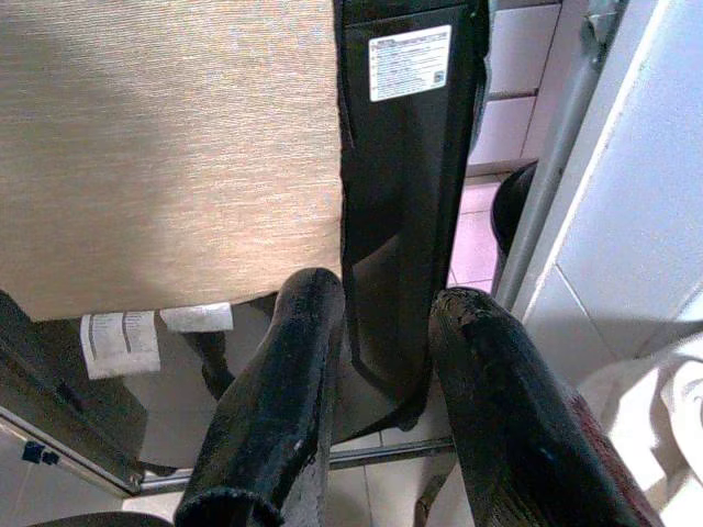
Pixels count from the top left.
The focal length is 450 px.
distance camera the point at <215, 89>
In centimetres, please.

30.7 centimetres

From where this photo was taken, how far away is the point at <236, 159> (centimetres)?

34.6 centimetres

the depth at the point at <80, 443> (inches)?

27.5 inches

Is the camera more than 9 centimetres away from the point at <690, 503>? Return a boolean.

true

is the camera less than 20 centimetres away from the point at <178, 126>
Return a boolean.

false

